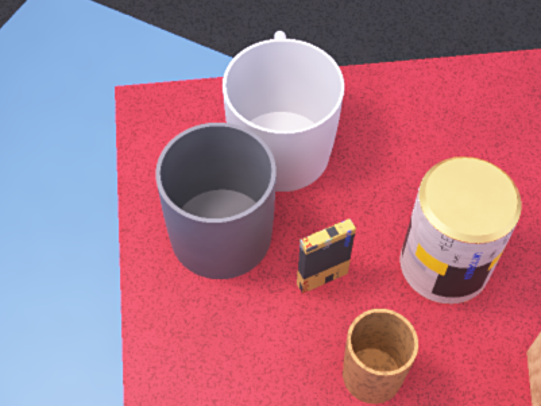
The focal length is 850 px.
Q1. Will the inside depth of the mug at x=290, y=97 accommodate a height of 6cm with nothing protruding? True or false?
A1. true

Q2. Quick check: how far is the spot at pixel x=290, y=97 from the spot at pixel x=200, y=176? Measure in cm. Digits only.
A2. 12

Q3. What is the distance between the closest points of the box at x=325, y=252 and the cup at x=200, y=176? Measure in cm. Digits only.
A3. 3

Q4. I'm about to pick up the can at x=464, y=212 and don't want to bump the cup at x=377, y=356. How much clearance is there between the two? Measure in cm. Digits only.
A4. 5

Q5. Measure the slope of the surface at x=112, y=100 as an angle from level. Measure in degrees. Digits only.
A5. 6

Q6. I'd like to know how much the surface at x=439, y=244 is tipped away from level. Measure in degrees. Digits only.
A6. 90

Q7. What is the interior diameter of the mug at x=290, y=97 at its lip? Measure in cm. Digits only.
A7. 9

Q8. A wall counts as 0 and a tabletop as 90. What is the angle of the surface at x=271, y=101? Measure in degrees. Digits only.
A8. 5

